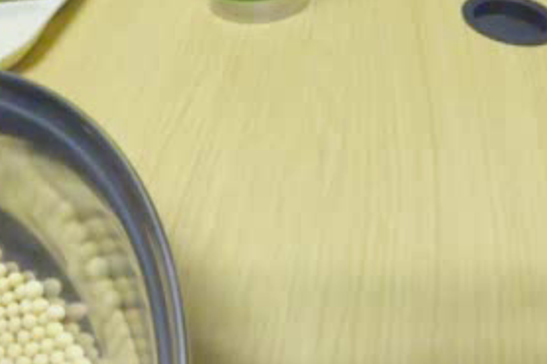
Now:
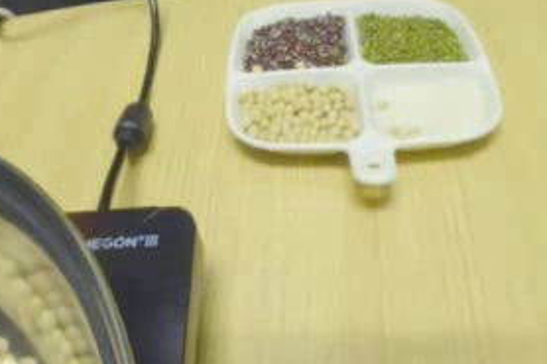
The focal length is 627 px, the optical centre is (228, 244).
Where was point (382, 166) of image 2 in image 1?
out of view
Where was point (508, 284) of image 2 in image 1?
out of view
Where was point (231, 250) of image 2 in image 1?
out of view
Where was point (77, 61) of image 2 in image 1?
out of view
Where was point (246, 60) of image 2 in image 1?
out of view
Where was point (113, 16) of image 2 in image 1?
out of view
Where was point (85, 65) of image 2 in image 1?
out of view
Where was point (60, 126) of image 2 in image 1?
out of view
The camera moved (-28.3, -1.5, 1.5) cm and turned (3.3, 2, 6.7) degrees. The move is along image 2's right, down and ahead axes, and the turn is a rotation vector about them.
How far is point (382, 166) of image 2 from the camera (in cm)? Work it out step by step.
Same point in image 1: out of view, so can't triangulate
Depth by eye ≈ 29.4 cm
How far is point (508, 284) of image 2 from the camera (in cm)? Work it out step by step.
Same point in image 1: out of view, so can't triangulate
Depth by eye ≈ 26.0 cm
